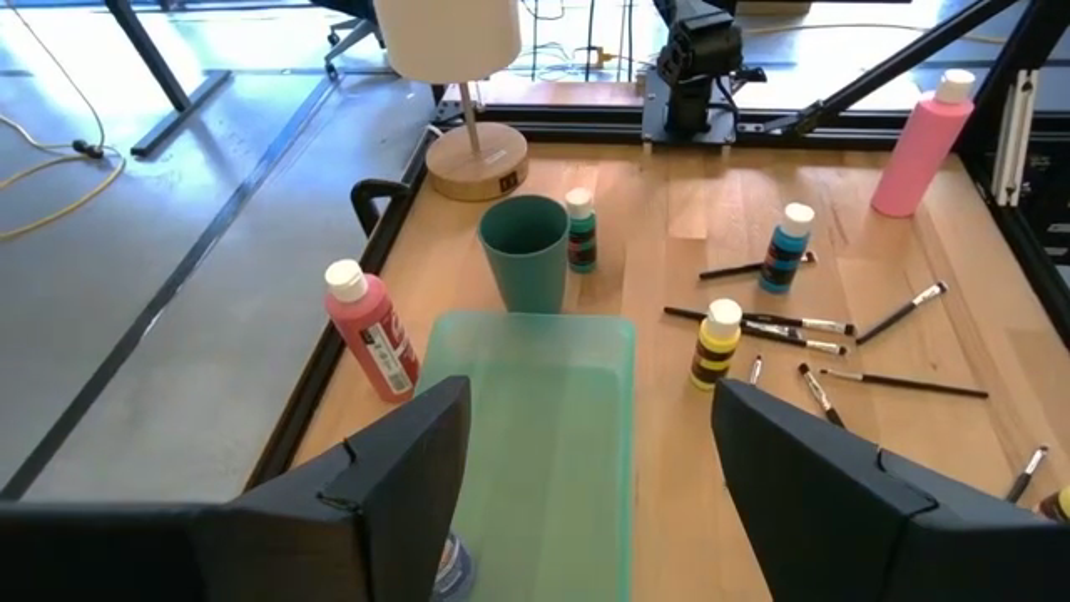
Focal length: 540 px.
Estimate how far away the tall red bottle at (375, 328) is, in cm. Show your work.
Physical size ≈ 4.5 cm
Endpoints: (347, 343), (396, 318)
Apparent size = sqrt((396 - 347)^2 + (343 - 318)^2) = 55 px
Distance from the camera = focal length * physical size / apparent size = 540 * 4.5 / 55 = 44.2 cm
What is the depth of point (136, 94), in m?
2.856
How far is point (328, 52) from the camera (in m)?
2.839
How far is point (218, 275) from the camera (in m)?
1.918
